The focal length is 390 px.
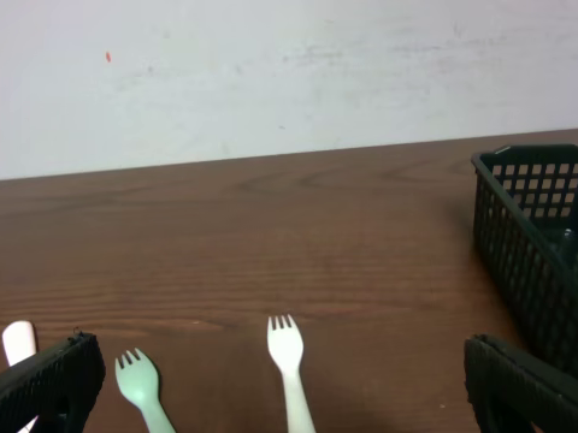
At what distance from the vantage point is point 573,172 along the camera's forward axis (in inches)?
14.77

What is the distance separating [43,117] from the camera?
55.7cm

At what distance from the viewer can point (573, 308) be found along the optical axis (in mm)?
221

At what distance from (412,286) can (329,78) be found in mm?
332

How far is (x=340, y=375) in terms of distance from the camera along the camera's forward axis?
275 millimetres

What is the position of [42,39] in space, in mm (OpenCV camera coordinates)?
(-325, -234, 502)

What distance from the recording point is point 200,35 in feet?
1.676

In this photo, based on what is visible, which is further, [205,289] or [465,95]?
[465,95]

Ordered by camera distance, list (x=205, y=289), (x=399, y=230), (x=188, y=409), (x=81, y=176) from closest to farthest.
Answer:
(x=188, y=409)
(x=205, y=289)
(x=399, y=230)
(x=81, y=176)

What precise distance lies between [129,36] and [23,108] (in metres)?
0.195

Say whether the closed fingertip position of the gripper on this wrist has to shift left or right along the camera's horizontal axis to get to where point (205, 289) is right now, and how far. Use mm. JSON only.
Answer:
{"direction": "left", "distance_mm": 74}

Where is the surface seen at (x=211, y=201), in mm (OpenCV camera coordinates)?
(-100, -19, 502)

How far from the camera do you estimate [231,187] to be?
0.532 m

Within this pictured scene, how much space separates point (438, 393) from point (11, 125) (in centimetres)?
64.2

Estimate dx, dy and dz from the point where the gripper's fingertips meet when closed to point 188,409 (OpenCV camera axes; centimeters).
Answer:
(-6.4, 9.6, 16.4)

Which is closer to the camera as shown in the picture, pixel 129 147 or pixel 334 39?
pixel 334 39

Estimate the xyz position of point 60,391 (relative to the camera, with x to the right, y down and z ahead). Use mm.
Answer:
(-49, 38, 82)

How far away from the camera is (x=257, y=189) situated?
20.49 inches

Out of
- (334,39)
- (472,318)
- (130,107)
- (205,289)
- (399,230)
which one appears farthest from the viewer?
(130,107)

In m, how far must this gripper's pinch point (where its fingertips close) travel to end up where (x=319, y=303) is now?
0.248

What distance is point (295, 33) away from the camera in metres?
0.515

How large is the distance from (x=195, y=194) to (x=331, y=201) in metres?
0.182

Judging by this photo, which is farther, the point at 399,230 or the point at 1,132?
the point at 1,132

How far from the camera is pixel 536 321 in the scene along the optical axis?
268mm

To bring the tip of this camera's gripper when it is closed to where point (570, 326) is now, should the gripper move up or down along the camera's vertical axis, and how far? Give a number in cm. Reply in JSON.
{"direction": "down", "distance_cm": 2.9}

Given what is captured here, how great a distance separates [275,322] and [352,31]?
15.71 inches

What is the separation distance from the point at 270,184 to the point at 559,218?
1.074 ft
